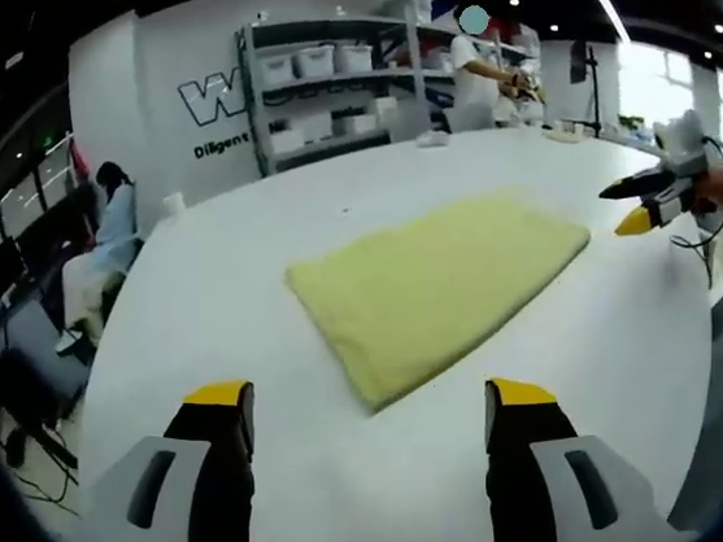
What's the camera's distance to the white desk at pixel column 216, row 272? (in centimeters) The camera is 38.2 centimeters from the white desk at pixel column 216, row 272.
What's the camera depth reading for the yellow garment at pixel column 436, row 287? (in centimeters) The depth is 26.8 centimeters.
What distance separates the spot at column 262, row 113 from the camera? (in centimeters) About 167.6 centimeters from the camera.
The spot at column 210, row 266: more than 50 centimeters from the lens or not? No.
